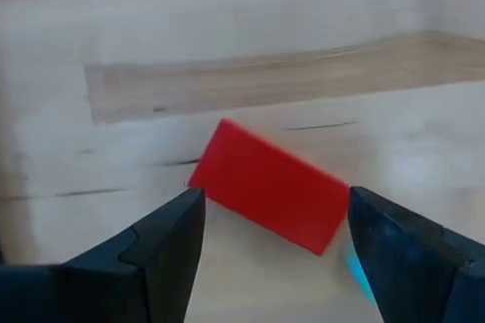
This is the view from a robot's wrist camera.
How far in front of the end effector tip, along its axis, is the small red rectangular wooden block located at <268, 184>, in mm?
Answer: 15 mm
